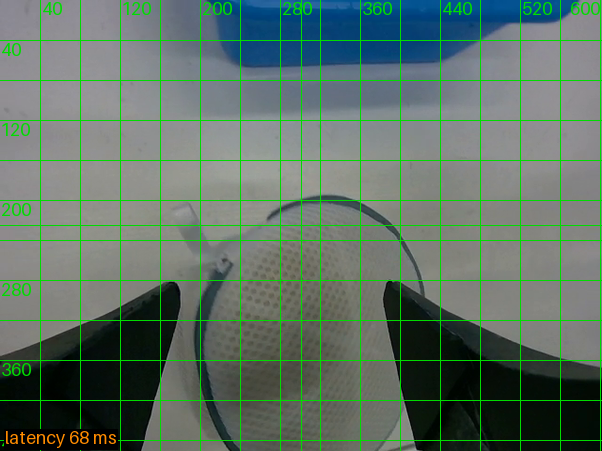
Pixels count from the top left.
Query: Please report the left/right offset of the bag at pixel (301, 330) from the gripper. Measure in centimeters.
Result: Roughly 0.5 cm to the right.
